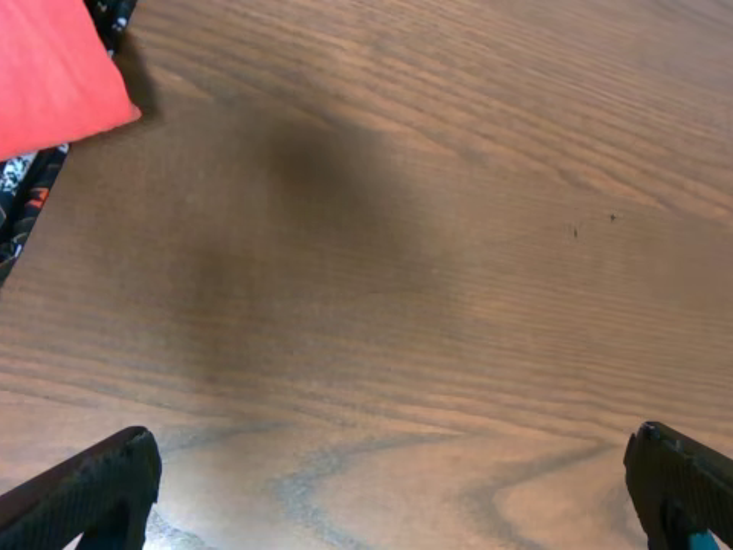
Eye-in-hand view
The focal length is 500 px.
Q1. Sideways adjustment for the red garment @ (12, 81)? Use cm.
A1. left 16.0 centimetres

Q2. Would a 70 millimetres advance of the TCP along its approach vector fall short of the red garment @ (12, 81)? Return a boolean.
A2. true

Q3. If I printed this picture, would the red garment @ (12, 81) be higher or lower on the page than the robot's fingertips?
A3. higher

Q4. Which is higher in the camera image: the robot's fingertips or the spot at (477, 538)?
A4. the robot's fingertips

